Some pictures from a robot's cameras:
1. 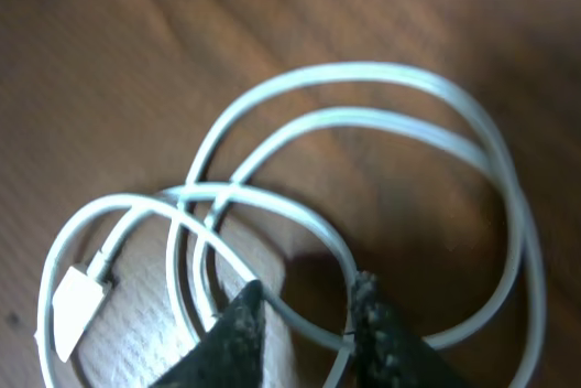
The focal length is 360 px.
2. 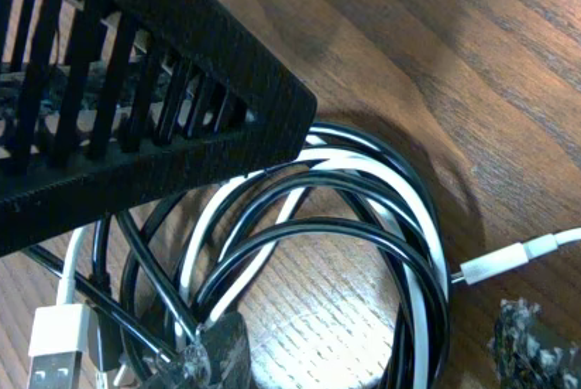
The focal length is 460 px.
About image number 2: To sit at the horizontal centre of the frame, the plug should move right.
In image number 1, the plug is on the left.
